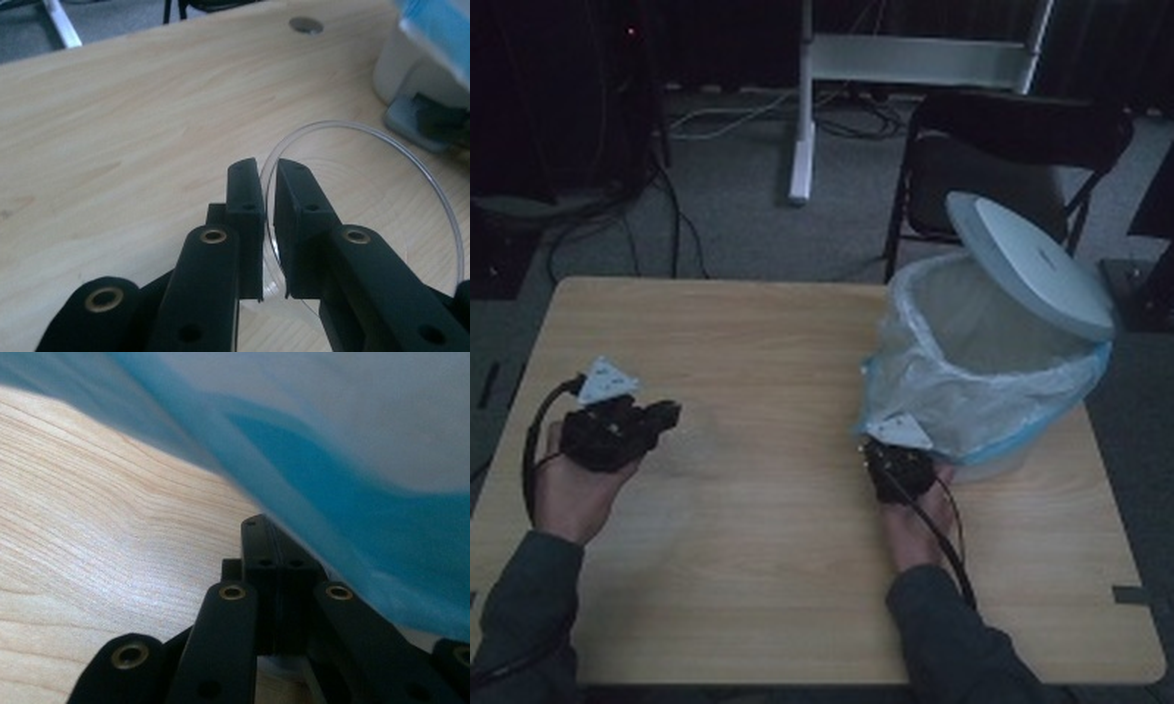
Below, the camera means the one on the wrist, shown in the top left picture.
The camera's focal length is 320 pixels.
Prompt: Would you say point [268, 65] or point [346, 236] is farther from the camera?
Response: point [268, 65]

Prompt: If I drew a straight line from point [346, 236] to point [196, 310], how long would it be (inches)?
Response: 1.5 inches

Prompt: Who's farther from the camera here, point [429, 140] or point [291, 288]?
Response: point [429, 140]

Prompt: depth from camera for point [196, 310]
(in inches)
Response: 2.1 inches

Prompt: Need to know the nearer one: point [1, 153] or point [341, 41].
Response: point [1, 153]

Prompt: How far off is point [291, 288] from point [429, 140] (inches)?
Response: 11.3 inches

